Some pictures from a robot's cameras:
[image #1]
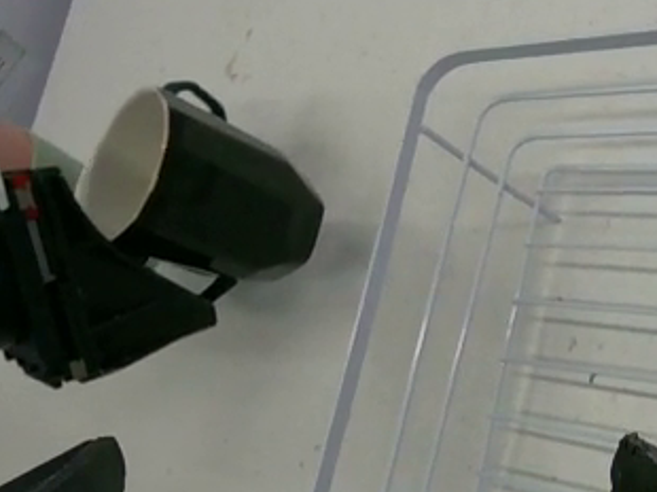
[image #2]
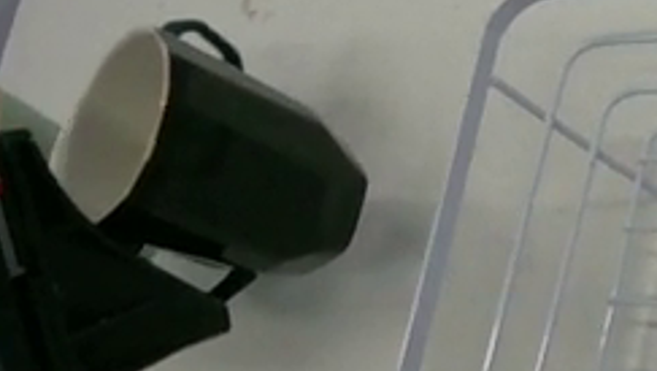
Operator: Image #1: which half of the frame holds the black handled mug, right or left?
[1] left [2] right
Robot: 1
